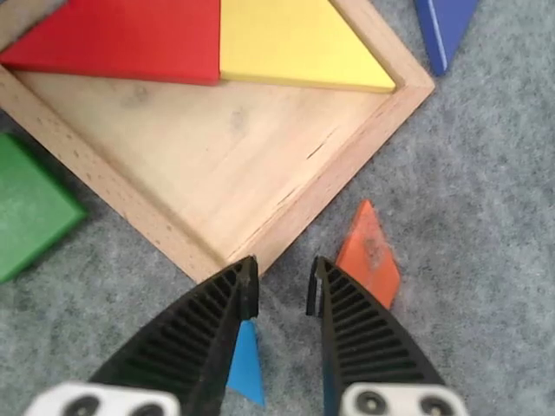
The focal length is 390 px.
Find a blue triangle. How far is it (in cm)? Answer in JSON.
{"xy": [245, 374], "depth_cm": 14.6}
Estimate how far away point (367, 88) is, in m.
0.157
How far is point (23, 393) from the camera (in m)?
0.136
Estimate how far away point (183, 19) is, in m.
0.137
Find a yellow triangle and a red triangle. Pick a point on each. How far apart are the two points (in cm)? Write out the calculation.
Yellow triangle: pixel (290, 42), depth ~ 14.5 cm
Red triangle: pixel (141, 39), depth ~ 13.4 cm
Offset across the image ~ 5.1 cm
Depth offset = 14.5 - 13.4 = 1.1 cm
Total distance = sqrt(offset across the image**2 + depth offset**2) = sqrt(5.1**2 + 1.1**2) = 5.2 cm
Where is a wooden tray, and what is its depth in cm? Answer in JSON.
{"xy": [220, 171], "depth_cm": 14.8}
